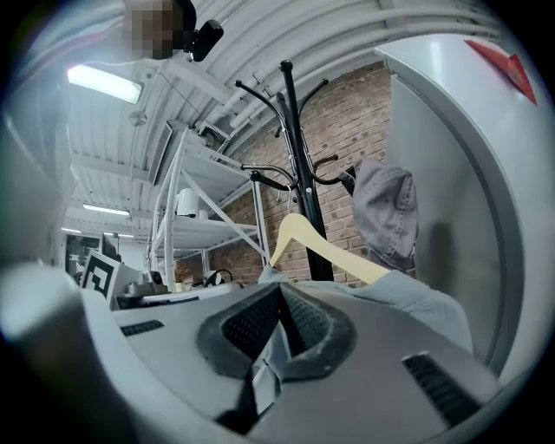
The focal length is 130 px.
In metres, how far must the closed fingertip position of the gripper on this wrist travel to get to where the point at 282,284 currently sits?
0.011

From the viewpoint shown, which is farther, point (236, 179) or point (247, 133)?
point (247, 133)

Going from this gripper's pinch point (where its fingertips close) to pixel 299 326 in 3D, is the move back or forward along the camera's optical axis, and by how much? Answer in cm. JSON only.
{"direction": "back", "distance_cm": 2.9}

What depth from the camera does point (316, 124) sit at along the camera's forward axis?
2.796 feet

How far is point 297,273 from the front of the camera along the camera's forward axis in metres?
0.820

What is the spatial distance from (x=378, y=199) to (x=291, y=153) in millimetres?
229

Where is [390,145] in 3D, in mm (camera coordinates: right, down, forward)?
(371, -253, 321)

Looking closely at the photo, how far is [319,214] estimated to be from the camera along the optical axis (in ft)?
0.953

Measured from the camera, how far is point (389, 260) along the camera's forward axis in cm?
15.3

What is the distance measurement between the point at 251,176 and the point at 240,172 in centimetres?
83.5

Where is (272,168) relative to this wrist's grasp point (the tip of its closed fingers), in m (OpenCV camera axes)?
(-0.012, -0.205, 0.256)

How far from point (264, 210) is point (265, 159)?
47.2cm

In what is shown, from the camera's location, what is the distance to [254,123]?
1.299 metres

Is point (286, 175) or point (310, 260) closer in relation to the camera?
point (310, 260)

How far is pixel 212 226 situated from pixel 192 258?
1.436 metres

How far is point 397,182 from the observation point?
0.155 metres

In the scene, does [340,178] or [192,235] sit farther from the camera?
[192,235]

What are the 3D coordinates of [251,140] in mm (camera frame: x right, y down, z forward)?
(-301, -894, 1291)

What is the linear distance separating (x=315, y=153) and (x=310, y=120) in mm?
327

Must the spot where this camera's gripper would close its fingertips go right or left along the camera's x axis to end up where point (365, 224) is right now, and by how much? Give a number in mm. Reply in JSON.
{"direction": "right", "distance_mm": 136}

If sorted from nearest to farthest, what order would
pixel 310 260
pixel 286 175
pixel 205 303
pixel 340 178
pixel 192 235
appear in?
pixel 205 303, pixel 340 178, pixel 310 260, pixel 286 175, pixel 192 235

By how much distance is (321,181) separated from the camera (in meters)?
0.287

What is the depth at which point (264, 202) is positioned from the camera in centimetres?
106.9

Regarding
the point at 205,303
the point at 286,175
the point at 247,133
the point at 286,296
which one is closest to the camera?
the point at 205,303

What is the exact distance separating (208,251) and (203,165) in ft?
3.632

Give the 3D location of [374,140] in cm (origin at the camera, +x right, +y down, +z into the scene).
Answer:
(57.1, -48.3, 61.2)

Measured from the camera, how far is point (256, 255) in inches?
42.10
